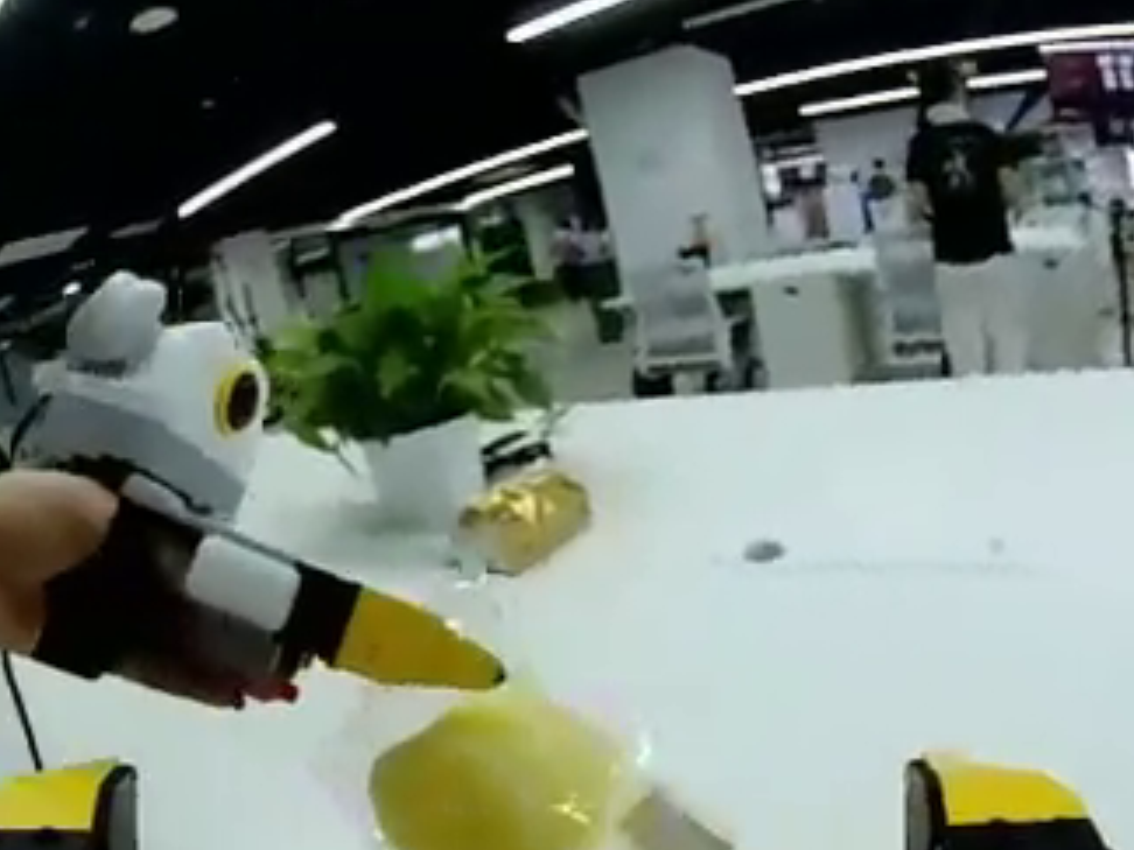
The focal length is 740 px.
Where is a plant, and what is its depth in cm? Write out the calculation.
Position in the image: (418, 355)
Endpoints: (392, 271), (420, 430)
Size in pixels = sqrt((420 - 392)^2 + (430 - 271)^2) = 161 px
Real size ≈ 19.3 cm
Depth = focal length * real size / size in pixels = 740 * 19.3 / 161 = 88.7 cm
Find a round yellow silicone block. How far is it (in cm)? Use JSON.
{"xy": [495, 795], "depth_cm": 20.7}
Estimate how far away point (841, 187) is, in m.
4.975
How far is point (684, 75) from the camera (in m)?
5.011
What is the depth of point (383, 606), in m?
0.218
